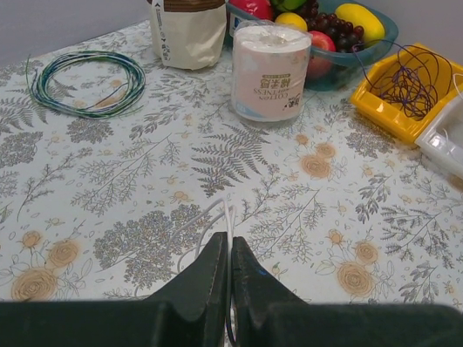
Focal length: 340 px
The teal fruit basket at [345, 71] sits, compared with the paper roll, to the right in the photo.
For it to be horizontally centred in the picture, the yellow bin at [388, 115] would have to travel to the left.
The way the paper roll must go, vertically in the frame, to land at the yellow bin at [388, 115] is down.
